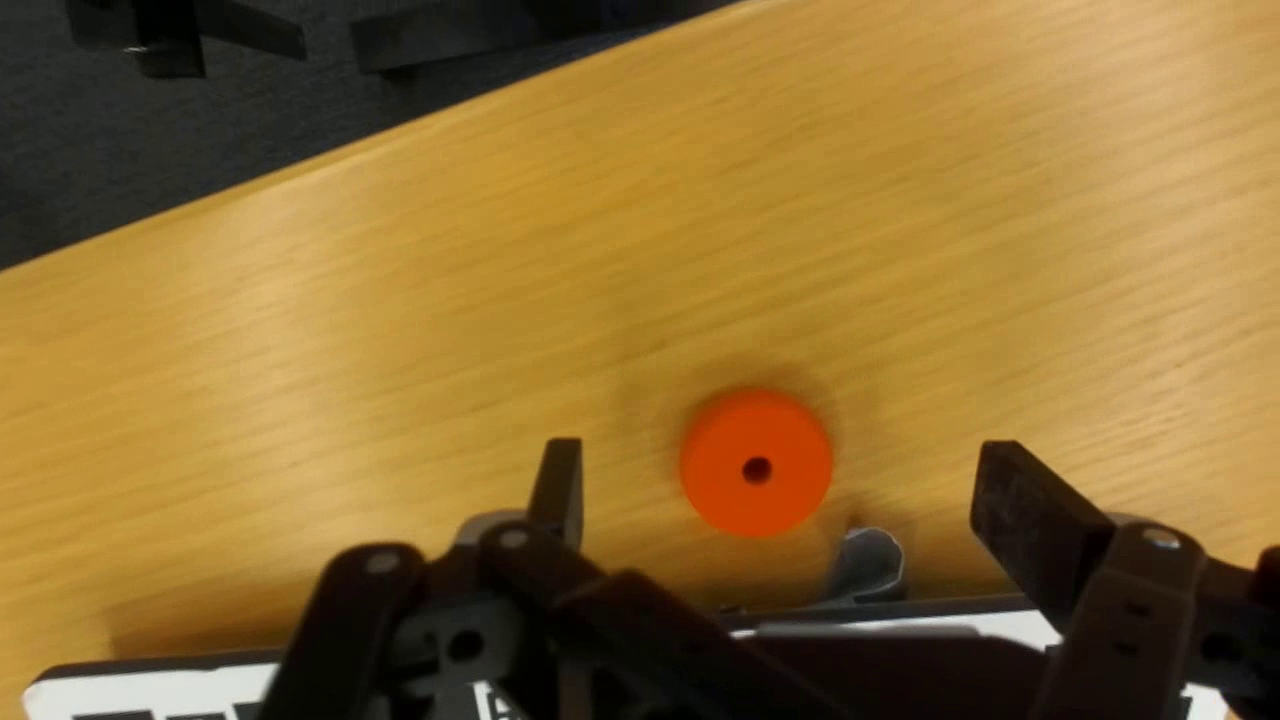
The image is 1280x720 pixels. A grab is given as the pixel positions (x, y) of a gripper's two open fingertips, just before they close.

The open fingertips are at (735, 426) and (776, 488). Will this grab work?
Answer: No

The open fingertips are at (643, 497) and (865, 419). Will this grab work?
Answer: Yes

